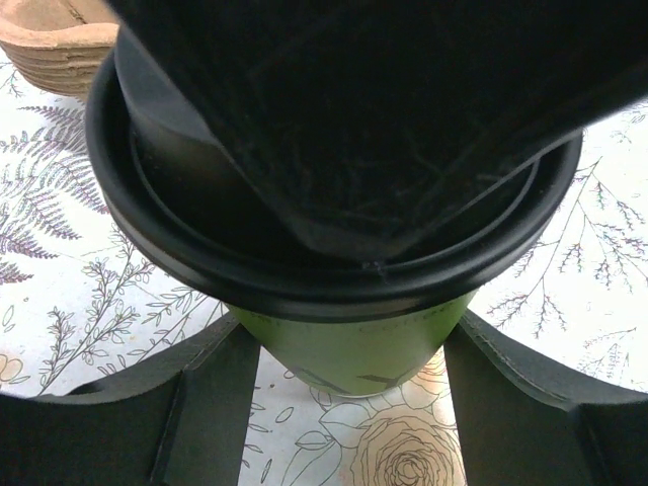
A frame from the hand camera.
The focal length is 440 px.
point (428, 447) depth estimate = 0.148 meters
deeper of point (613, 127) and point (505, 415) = point (613, 127)
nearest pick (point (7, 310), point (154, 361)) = point (154, 361)
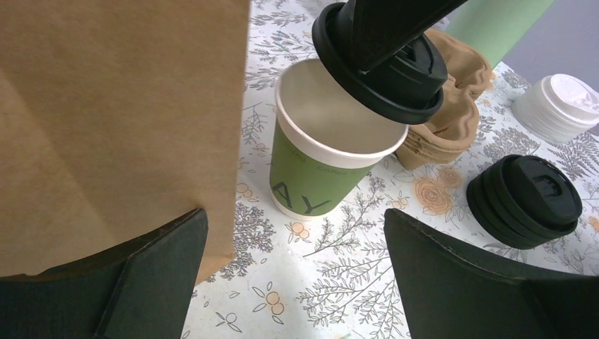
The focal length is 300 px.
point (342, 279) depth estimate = 0.241 meters
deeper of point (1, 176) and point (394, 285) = point (394, 285)
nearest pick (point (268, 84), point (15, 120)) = point (15, 120)
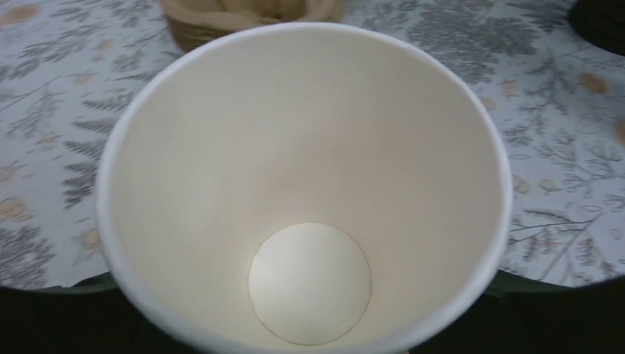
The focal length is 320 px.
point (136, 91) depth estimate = 0.235 meters
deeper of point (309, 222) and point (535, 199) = point (535, 199)
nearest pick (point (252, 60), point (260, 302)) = point (252, 60)
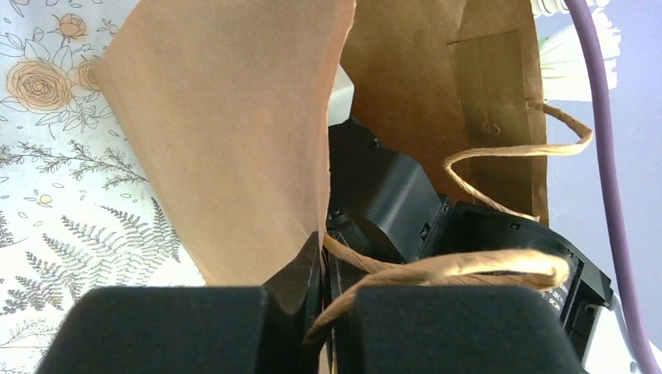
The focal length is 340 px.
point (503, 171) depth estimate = 0.209 meters
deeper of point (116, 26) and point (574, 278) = point (116, 26)
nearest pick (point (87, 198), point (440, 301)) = point (440, 301)
